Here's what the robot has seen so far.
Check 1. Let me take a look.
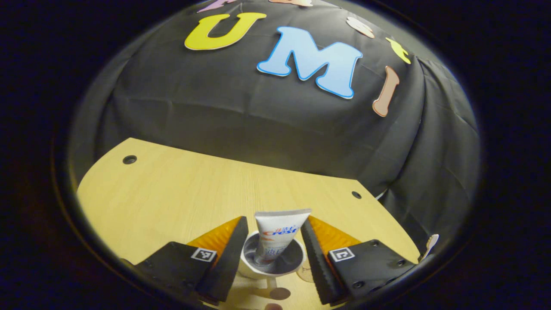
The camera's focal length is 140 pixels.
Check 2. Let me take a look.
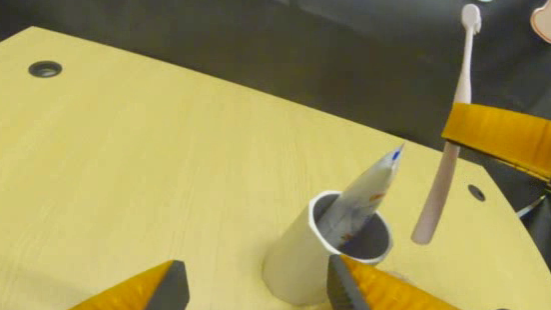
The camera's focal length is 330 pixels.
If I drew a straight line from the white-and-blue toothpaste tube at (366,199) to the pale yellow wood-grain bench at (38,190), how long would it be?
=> About 31.7 cm
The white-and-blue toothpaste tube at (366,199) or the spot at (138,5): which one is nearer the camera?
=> The white-and-blue toothpaste tube at (366,199)
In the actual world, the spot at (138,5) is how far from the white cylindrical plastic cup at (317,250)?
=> About 55.7 cm
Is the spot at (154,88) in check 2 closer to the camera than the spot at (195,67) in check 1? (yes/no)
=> No
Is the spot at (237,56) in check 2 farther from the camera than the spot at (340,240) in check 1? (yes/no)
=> Yes
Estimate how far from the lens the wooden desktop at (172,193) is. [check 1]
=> About 25.5 cm
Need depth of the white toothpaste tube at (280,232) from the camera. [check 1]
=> About 10.2 cm
